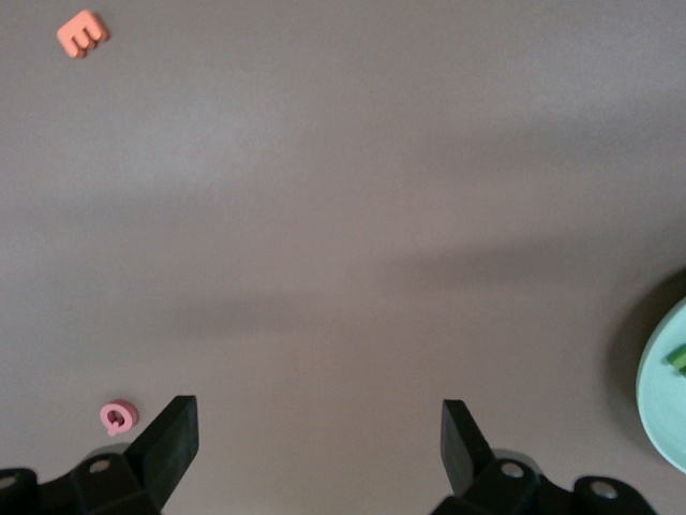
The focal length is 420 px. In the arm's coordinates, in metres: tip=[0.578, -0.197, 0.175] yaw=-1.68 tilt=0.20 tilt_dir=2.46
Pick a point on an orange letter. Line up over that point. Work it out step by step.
Orange letter: pixel (79, 34)
Spot straight below the gripper: (357, 281)
Error right in the picture: about -0.200 m
Error up in the picture: about 0.190 m
Picture right, in the arm's axes = (cos(yaw), sin(yaw)) = (cos(-1.68), sin(-1.68)) = (-0.109, -0.994)
Picture up, in the arm's axes = (-sin(yaw), cos(yaw)) = (0.994, -0.109)
Move = error right * picture right + error up * picture up = -0.200 * (-0.109, -0.994) + 0.190 * (0.994, -0.109) = (0.211, 0.178) m
New position = tip + move = (0.578, -0.197) + (0.211, 0.178) = (0.789, -0.019) m
Length of the move = sqrt(0.211^2 + 0.178^2) = 0.276 m
Already lined up (within 0.02 m)? 0.276 >= 0.02, so no
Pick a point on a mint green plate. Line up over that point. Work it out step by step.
Mint green plate: pixel (660, 383)
Spot straight below the gripper: (357, 281)
Error right in the picture: about 0.243 m
Error up in the picture: about -0.080 m
Picture right, in the arm's axes = (cos(yaw), sin(yaw)) = (cos(-1.68), sin(-1.68)) = (-0.109, -0.994)
Picture up, in the arm's axes = (-sin(yaw), cos(yaw)) = (0.994, -0.109)
Move = error right * picture right + error up * picture up = 0.243 * (-0.109, -0.994) + (-0.080) * (0.994, -0.109) = (-0.106, -0.233) m
New position = tip + move = (0.578, -0.197) + (-0.106, -0.233) = (0.472, -0.430) m
Length of the move = sqrt((-0.106)^2 + (-0.233)^2) = 0.256 m
Already lined up (within 0.02 m)? 0.256 >= 0.02, so no
